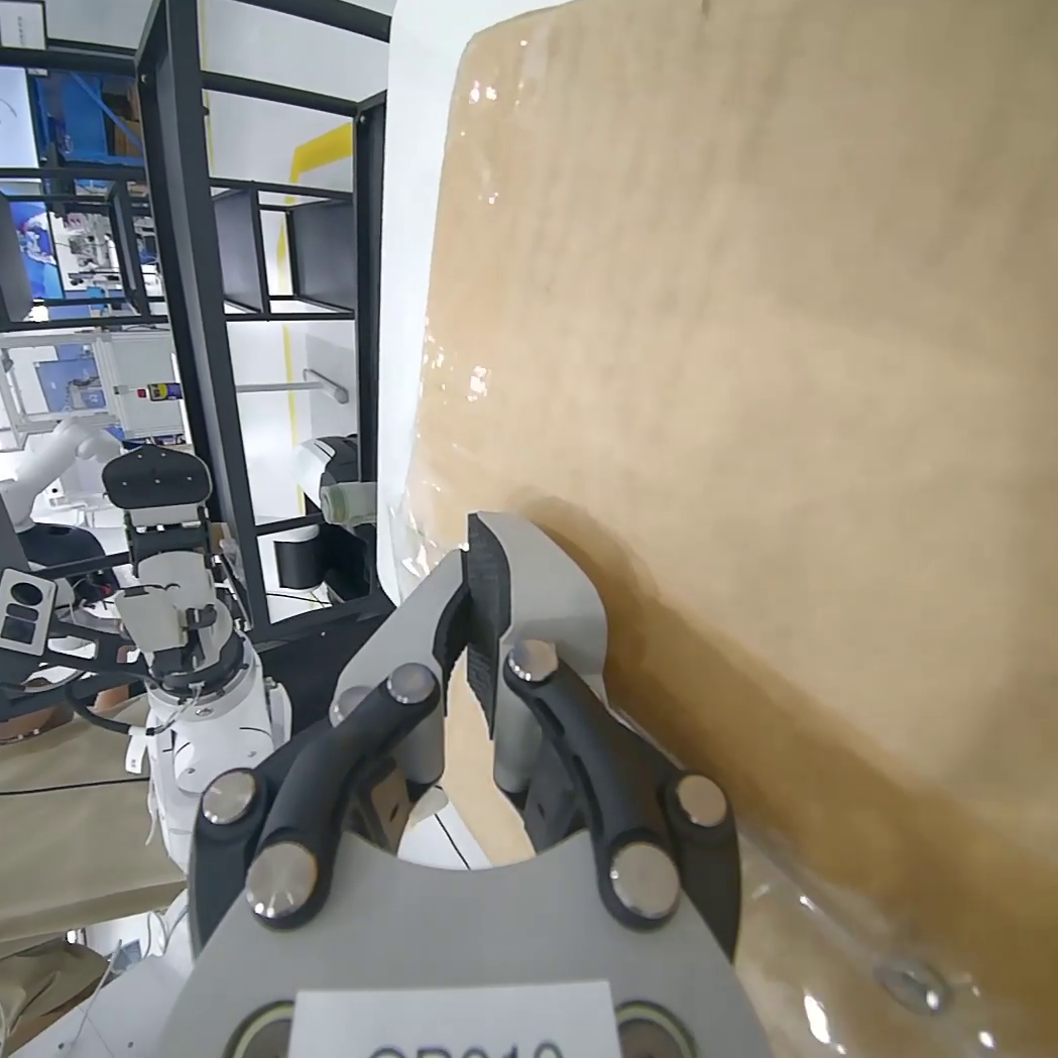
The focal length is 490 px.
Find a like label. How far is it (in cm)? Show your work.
Location: (456, 1023)
Edge pixels: (295, 1018), (615, 1018)
Size in pixels = 615 - 295 = 320 px
Physical size ≈ 3.6 cm
Depth = focal length * physical size / size in pixels = 490 * 3.6 / 320 = 5.5 cm
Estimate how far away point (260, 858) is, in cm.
5.9
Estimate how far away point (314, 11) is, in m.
0.47
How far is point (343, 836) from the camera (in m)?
0.07
